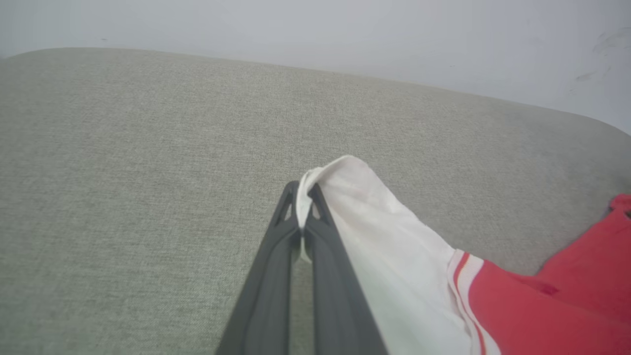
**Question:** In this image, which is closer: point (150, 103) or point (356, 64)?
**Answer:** point (150, 103)

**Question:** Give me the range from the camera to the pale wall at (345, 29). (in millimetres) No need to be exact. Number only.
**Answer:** 485

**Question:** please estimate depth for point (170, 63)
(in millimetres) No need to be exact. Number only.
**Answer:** 310

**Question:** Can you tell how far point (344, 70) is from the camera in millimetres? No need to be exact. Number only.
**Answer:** 546

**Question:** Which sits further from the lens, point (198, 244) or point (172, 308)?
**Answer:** point (198, 244)

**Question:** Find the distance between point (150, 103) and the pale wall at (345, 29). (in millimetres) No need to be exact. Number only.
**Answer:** 397

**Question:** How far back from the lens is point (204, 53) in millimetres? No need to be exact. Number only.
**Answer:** 505

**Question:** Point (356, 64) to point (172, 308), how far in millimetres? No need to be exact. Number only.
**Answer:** 540

